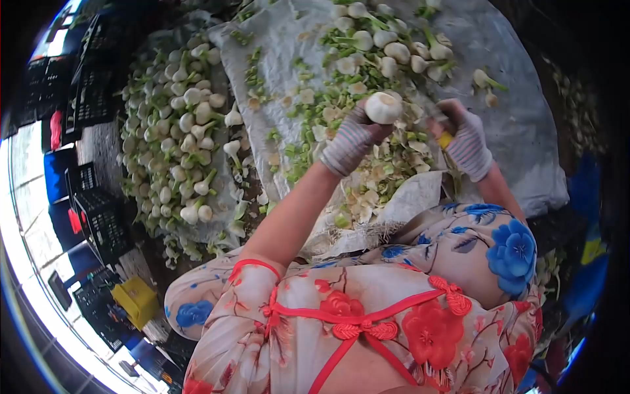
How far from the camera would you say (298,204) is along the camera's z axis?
10.94 inches

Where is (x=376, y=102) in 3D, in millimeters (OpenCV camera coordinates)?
(95, -135, 238)

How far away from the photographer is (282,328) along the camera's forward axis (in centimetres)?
16.9

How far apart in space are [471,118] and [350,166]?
0.188m

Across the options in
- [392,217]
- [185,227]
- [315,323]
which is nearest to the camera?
[315,323]

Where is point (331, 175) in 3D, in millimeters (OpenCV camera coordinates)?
(36, -38, 286)

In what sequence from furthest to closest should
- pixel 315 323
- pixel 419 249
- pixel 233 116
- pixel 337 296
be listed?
1. pixel 233 116
2. pixel 419 249
3. pixel 337 296
4. pixel 315 323

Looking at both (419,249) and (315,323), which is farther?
(419,249)

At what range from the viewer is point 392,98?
0.234 m

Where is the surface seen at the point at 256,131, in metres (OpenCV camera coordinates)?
(-0.139, -0.192, 0.517)

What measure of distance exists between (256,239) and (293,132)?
326 mm

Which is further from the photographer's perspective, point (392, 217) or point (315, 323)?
point (392, 217)

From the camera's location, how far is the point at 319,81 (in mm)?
455

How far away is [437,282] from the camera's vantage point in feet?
0.497

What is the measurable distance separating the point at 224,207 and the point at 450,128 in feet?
2.131

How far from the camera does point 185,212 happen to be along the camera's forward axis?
58.5cm

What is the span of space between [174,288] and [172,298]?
0.72 inches

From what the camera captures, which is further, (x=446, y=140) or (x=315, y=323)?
(x=446, y=140)

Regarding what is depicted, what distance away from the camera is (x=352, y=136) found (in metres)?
0.256

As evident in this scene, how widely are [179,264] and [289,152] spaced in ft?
2.576

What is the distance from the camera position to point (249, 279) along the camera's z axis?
237 mm

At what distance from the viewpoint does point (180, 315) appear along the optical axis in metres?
0.243

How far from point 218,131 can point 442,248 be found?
24.83 inches
